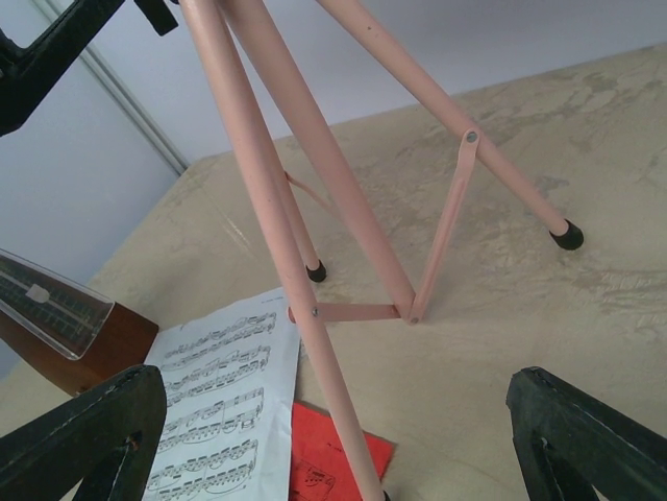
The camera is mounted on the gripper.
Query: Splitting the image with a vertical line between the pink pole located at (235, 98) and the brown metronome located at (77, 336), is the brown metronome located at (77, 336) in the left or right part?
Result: Left.
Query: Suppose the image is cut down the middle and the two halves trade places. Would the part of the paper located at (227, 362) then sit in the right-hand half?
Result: Yes.
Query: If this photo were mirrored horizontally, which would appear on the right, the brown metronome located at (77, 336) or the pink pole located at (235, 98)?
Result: The brown metronome.
